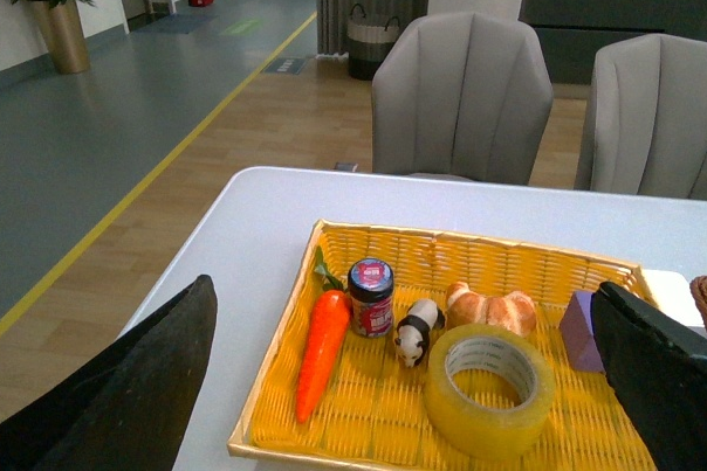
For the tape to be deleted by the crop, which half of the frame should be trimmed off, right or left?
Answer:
right
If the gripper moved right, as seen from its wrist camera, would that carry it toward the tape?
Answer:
yes
